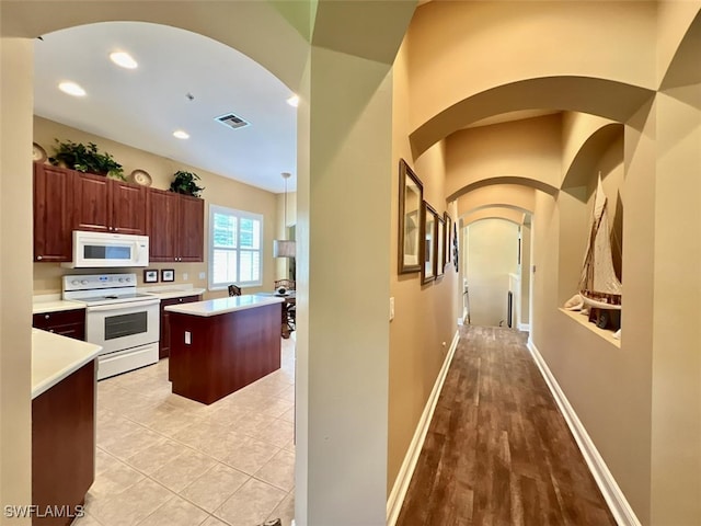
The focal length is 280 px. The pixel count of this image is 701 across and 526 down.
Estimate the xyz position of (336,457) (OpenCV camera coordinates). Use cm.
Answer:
(-6, 85, 122)

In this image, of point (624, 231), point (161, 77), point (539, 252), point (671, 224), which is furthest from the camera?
point (539, 252)

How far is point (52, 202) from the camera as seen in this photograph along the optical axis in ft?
10.1

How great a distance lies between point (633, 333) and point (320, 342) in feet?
5.87

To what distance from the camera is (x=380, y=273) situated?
50.3 inches

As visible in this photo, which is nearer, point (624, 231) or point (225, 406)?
point (624, 231)

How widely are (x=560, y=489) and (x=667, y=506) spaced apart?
602 millimetres

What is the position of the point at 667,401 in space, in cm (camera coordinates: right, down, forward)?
(156, 68, 137)

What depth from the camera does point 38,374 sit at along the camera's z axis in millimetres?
1231

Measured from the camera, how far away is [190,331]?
113 inches

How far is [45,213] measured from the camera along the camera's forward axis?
9.96 ft

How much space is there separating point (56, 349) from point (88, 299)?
2.49 m

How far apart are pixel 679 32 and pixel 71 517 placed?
3.83 m

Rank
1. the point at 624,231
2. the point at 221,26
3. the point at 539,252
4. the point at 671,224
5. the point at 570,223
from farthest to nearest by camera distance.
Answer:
the point at 539,252 → the point at 570,223 → the point at 624,231 → the point at 671,224 → the point at 221,26

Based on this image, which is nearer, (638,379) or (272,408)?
(638,379)

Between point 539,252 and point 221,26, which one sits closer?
point 221,26

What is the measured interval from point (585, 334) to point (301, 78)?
2.84 meters

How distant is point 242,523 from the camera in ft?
5.07

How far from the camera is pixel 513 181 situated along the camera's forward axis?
334 centimetres

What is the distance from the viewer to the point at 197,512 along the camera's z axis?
1.60 meters

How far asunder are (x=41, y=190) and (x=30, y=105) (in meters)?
2.88

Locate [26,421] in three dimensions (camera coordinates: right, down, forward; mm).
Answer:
(-1189, 581, 1024)

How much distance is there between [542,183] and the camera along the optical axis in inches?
123
